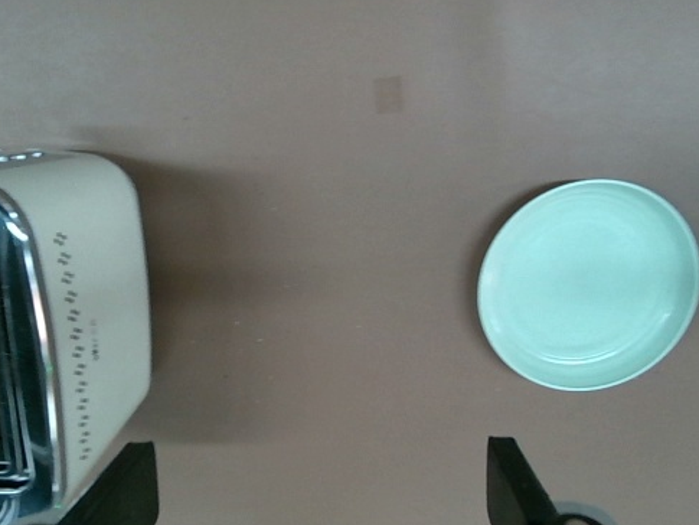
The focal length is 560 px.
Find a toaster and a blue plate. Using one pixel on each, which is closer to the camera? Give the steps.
Toaster: pixel (25, 320), depth: about 33.7 cm
Blue plate: pixel (591, 279), depth: about 51.4 cm
Compare the depths: 33.7 < 51.4
Closer to the camera: toaster
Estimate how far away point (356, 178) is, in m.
0.500
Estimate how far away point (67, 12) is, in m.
0.466
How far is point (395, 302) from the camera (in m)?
0.526
